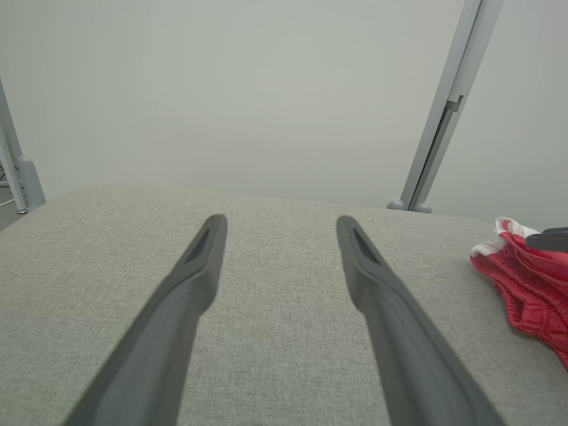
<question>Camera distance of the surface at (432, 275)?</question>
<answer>11.2 inches</answer>
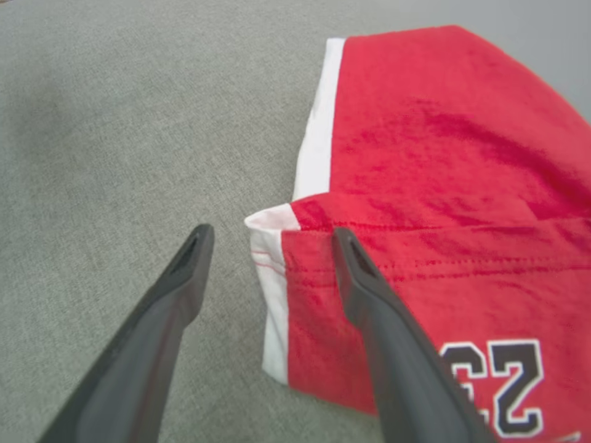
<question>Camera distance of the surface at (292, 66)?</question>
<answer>9.4 inches</answer>
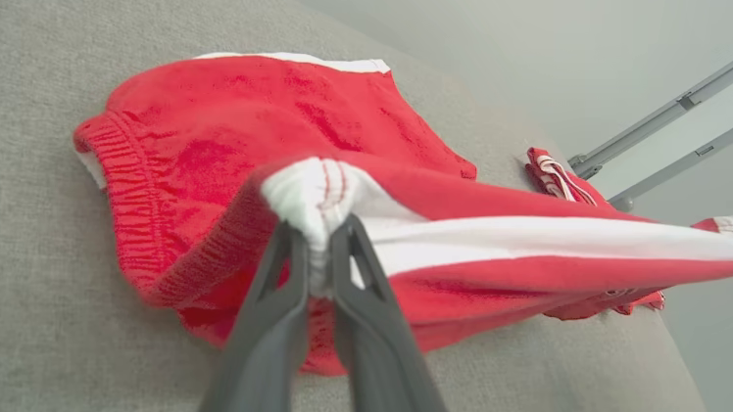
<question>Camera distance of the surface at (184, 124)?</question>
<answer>8.4 inches</answer>
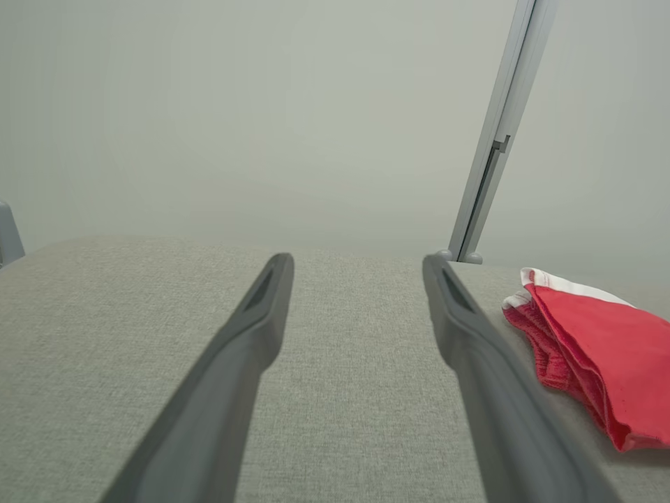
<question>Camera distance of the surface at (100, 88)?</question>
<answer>25.1 inches</answer>
